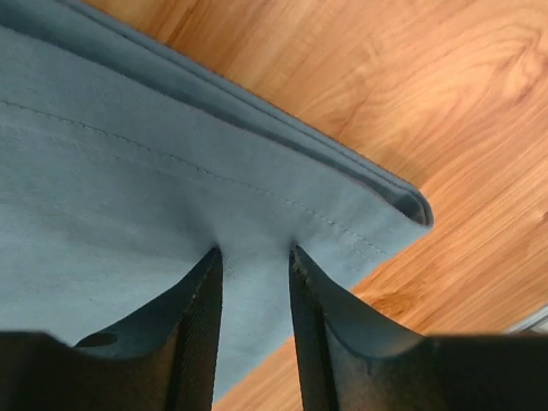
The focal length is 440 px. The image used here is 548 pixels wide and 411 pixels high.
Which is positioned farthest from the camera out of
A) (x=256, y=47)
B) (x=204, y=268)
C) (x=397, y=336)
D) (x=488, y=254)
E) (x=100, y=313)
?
(x=488, y=254)

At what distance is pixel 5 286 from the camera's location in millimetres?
134

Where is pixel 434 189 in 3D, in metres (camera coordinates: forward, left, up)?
(0.156, -0.057, 0.006)

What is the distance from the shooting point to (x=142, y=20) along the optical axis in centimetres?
9.1

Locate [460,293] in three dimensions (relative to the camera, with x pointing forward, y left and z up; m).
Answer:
(0.218, -0.092, -0.044)

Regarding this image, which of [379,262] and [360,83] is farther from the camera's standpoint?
[379,262]

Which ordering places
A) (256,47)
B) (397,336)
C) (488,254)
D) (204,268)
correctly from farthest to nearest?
(488,254), (204,268), (256,47), (397,336)

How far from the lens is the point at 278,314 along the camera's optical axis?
0.181 metres

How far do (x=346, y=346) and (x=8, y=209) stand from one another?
96 mm

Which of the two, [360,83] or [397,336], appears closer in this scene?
[397,336]

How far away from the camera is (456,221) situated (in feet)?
0.568

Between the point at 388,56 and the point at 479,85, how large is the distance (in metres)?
0.034

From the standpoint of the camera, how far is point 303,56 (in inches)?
4.22

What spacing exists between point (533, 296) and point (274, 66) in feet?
0.706

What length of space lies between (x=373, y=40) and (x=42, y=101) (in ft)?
0.264

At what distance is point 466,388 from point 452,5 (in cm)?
10.3

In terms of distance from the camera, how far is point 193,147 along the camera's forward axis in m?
0.114

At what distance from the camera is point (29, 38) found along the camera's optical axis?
0.085 metres

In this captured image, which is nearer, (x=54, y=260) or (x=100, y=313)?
(x=54, y=260)

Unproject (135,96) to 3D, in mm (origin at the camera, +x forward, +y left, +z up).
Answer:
(100, 32, 25)

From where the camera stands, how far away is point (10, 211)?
4.49 inches

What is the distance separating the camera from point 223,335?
18.3 centimetres

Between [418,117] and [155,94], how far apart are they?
77 mm
